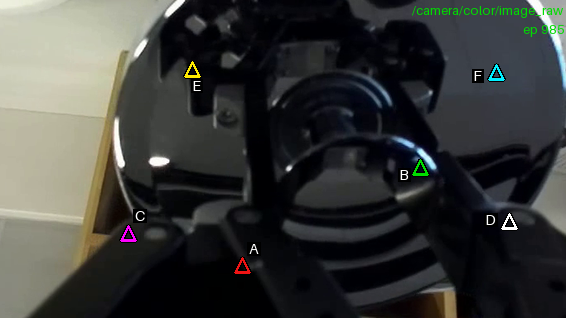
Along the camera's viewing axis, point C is 117 millimetres out.
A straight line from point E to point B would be 74 millimetres long.
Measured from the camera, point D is 129 millimetres away.
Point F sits 192 millimetres from the camera.
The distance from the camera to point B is 164 millimetres.
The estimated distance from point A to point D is 57 millimetres.
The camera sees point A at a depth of 109 millimetres.
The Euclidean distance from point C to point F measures 129 millimetres.
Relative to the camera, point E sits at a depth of 187 millimetres.
